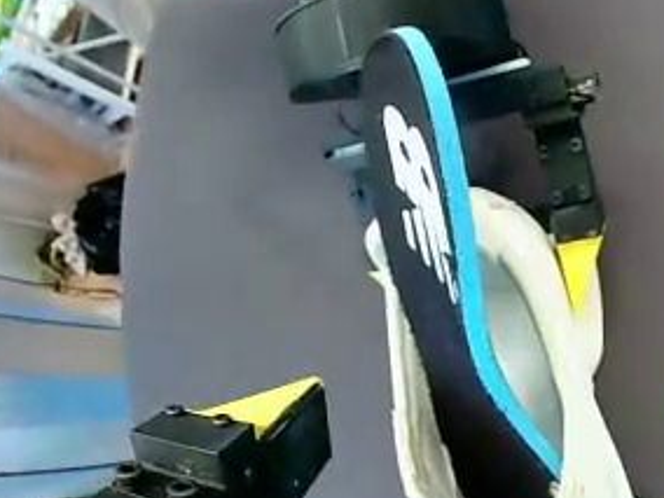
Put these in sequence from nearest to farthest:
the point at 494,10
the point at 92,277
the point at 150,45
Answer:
the point at 494,10 < the point at 150,45 < the point at 92,277

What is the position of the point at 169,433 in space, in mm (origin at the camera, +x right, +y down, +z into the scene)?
(-32, 33, 84)

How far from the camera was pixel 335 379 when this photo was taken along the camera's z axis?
318 millimetres

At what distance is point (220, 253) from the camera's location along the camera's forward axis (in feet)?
1.309

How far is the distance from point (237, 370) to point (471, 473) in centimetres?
24.5

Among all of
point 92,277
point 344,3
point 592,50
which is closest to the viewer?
point 344,3

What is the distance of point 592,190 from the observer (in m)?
0.180

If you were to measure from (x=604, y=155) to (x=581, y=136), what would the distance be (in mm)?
74

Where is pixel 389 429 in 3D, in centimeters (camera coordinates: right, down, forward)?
(3.0, 11.1, 29.1)

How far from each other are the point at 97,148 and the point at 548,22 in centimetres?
214.4

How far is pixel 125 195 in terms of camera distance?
0.515 meters

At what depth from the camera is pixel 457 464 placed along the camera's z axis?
0.551 feet

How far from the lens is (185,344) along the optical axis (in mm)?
414

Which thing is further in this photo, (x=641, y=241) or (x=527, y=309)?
(x=641, y=241)

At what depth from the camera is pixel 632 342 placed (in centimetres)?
21.4

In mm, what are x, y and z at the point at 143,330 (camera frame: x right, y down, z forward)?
(-190, 79, 457)

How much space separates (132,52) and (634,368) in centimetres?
229.0

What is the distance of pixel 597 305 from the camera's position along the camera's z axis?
20.5 cm

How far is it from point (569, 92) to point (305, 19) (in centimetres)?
10.4

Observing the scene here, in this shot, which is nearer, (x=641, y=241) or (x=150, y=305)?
(x=641, y=241)

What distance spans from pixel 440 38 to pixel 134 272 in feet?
1.378

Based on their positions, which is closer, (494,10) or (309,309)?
(494,10)

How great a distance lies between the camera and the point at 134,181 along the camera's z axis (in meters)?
0.506
